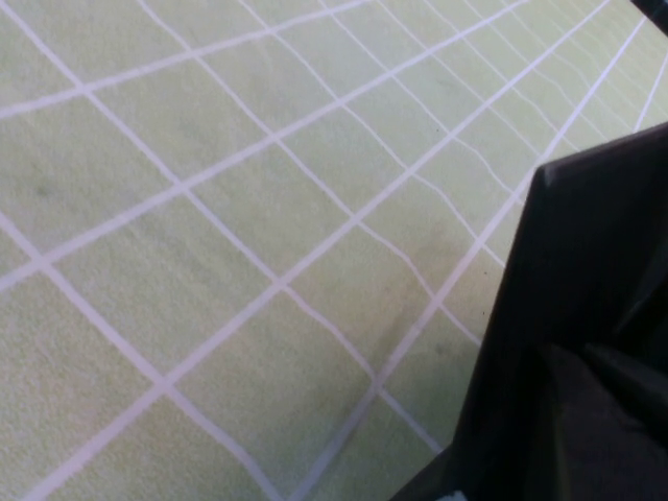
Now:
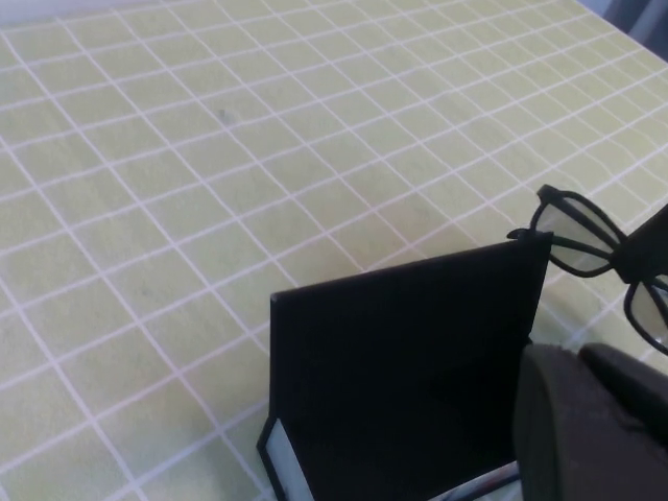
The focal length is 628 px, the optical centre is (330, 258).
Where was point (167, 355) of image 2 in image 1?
[127, 339]
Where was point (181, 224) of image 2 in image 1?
[84, 53]
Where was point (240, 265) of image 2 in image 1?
[224, 145]
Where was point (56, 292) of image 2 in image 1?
out of view
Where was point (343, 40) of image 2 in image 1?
out of view
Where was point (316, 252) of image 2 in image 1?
[338, 132]
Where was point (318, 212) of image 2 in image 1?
[320, 65]
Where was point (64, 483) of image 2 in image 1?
out of view
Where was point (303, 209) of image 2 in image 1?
[296, 56]
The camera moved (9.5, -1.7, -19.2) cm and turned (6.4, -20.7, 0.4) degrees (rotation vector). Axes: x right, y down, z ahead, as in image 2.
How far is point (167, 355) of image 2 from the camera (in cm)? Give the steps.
Match in image 1: (127, 339)
Lens distortion: small
Corrected for the turn = (127, 339) rotated by (-6.4, 20.7, -0.4) degrees = (360, 407)
Parallax in x = 360 - 167 = 193 px
Pixels from centre = 360 - 330 = 30 px
Depth = (focal length * move right - pixels from centre * move ahead) / parallax = (628 * 9.5 - 30 * (-19.2)) / 193 = (5966 - (-576)) / 193 = 6542 / 193 = 33.9 cm
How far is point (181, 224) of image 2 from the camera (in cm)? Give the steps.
Match in image 1: (84, 53)
Lens distortion: small
Corrected for the turn = (84, 53) rotated by (-6.4, 20.7, -0.4) degrees = (325, 141)
Parallax in x = 325 - 181 = 144 px
Pixels from centre = 325 - 330 = -5 px
Depth = (focal length * move right - pixels from centre * move ahead) / parallax = (628 * 9.5 - (-5) * (-19.2)) / 144 = (5966 - 96) / 144 = 5870 / 144 = 40.8 cm
